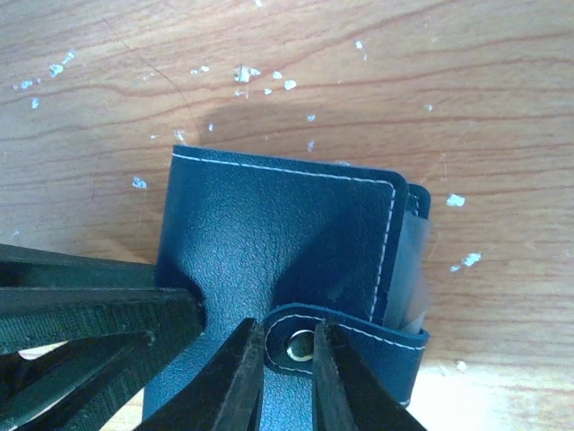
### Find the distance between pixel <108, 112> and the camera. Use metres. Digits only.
0.133

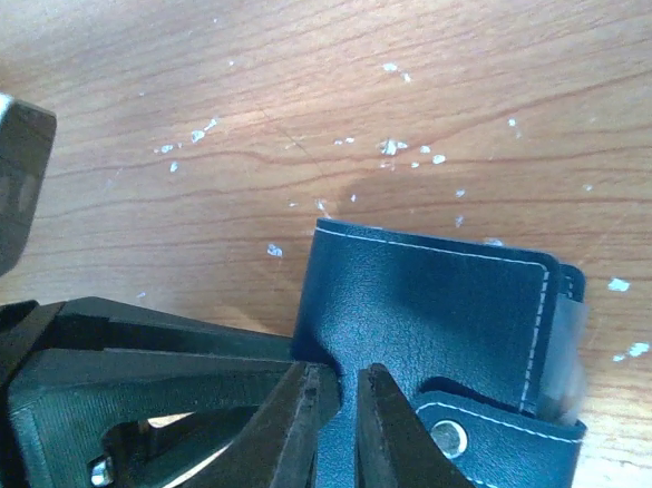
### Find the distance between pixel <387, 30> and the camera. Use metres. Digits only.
0.147

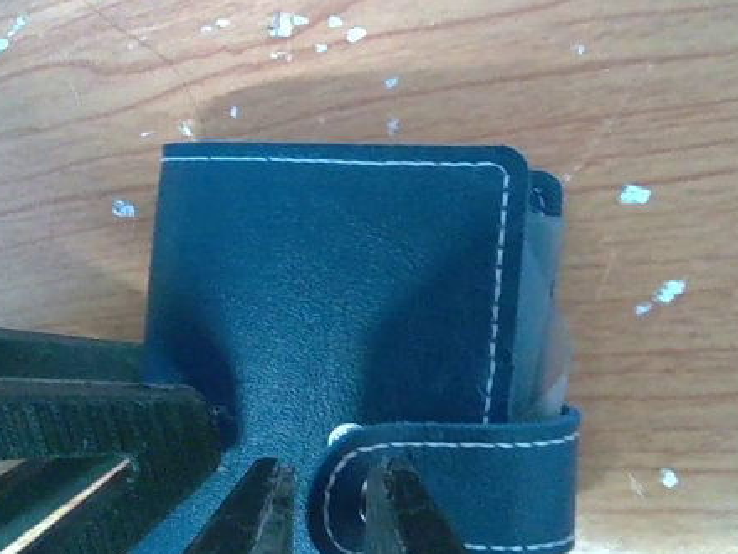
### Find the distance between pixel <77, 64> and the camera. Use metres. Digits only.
0.154

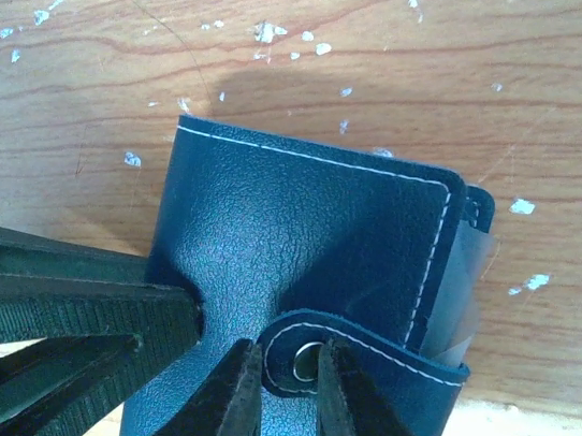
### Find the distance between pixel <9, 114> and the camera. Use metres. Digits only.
0.144

